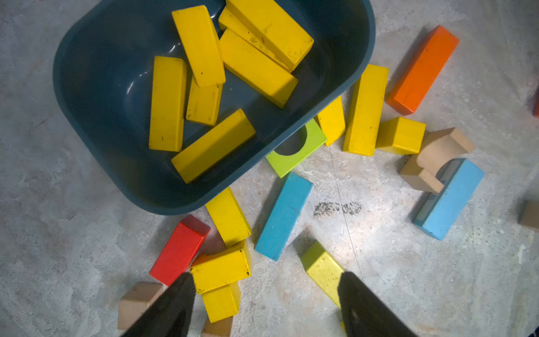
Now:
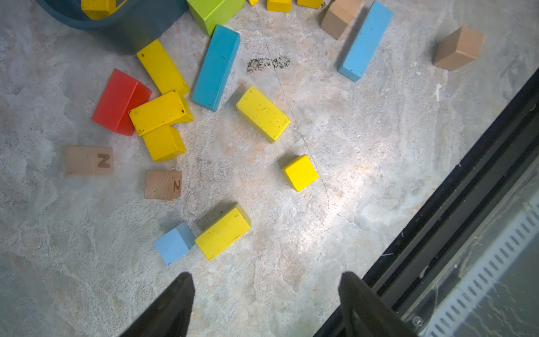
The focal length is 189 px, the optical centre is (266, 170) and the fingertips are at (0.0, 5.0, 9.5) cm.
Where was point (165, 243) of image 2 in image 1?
out of view
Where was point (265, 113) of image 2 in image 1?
[337, 283]
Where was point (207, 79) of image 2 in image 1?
[274, 229]
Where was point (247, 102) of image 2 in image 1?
[318, 270]
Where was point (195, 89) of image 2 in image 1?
[260, 239]
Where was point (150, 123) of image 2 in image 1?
[211, 283]
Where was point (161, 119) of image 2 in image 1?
[224, 279]
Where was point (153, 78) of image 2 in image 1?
[216, 224]
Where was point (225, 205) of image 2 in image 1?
out of view
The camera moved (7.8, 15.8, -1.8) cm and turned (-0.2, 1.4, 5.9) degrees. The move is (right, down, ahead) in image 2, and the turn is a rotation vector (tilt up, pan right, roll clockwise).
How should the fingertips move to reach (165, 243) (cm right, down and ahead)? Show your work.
Match in image 1: out of view, so can't triangulate
Estimated depth: about 20.8 cm
Right of the camera: about -11.2 cm
Down from the camera: about 7.6 cm
From the fingertips = (right, down, depth) - fingertips = (-11.2, 7.6, 20.8) - (0.0, 5.0, 9.5) = (-11.2, 2.6, 11.3) cm
Between the fingers? no
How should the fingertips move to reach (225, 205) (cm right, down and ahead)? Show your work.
Match in image 1: out of view, so can't triangulate
Estimated depth: about 23.9 cm
Right of the camera: about -5.2 cm
Down from the camera: about 4.1 cm
From the fingertips = (right, down, depth) - fingertips = (-5.2, 4.1, 23.9) - (0.0, 5.0, 9.5) = (-5.2, -0.9, 14.4) cm
Between the fingers? no
